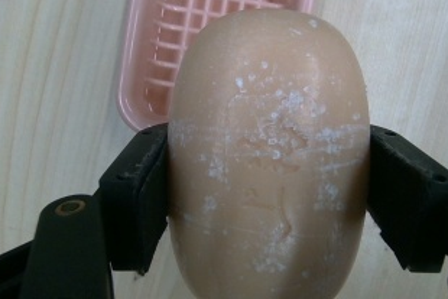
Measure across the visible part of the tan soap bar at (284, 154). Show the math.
Real span ≈ 5.2 cm
Endpoints: (169, 154), (367, 154)
Apparent span = 367 - 169 = 198 px
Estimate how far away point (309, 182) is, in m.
0.075
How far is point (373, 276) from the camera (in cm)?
18.3
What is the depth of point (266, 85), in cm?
7.4
